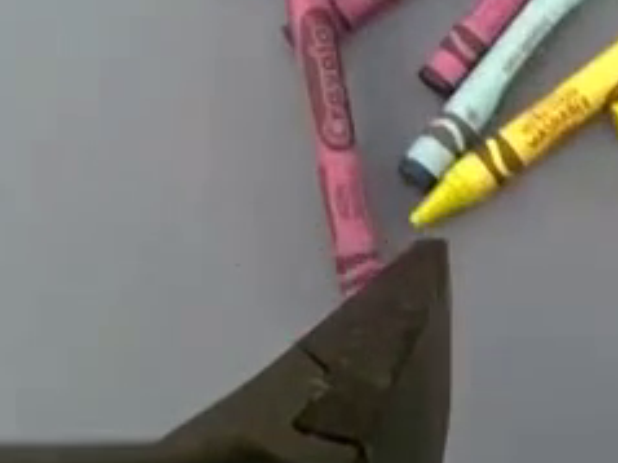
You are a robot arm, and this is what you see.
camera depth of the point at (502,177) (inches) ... 6
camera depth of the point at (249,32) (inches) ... 7
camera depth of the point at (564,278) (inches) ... 6
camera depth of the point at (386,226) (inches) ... 7
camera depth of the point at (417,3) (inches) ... 7
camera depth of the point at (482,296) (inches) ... 6
